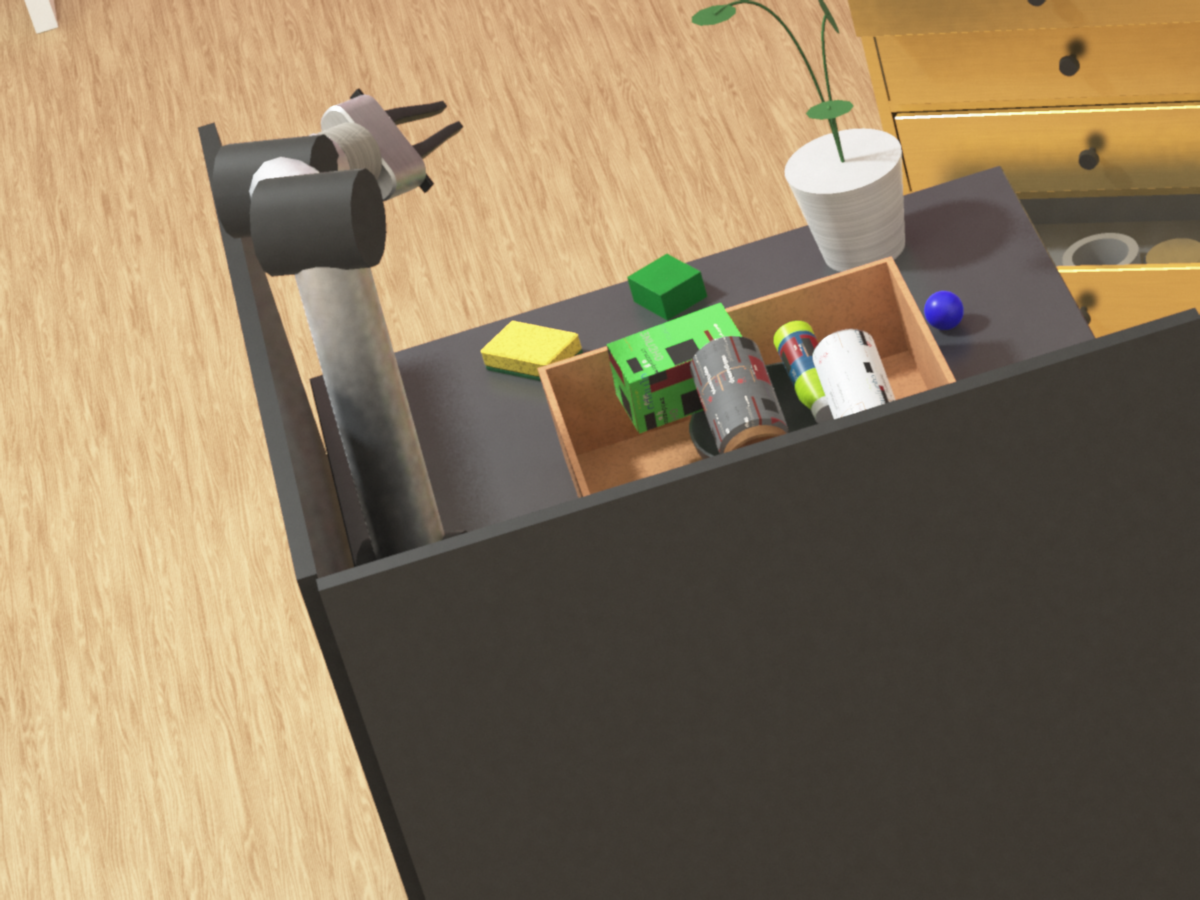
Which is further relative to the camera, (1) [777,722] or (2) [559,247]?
(2) [559,247]

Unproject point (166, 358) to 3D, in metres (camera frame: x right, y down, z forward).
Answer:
(-0.649, -0.137, 6.500)

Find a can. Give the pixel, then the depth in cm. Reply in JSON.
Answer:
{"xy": [851, 372], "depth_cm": 447.4}

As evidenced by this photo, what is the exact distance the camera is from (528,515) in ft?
13.20

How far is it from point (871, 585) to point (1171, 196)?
6.026 feet

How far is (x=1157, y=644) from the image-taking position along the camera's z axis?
4209 mm

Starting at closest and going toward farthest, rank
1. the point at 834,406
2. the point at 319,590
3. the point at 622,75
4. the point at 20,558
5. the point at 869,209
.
the point at 319,590 < the point at 834,406 < the point at 869,209 < the point at 20,558 < the point at 622,75

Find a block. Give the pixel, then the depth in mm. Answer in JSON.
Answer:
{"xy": [667, 286], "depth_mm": 4899}

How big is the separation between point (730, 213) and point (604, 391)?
1797 mm

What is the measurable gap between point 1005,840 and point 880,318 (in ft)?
2.21

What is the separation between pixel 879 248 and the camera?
15.988 feet

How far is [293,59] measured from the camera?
7.19 metres

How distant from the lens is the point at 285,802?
5527mm

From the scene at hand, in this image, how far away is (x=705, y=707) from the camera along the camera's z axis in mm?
4152

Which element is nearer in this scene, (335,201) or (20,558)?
(335,201)

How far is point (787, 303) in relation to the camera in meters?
4.67

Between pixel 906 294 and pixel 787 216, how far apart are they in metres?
1.81

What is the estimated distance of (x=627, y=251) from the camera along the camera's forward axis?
643.2 cm

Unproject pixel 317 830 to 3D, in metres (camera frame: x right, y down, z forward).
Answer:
(-0.356, 0.479, 5.463)
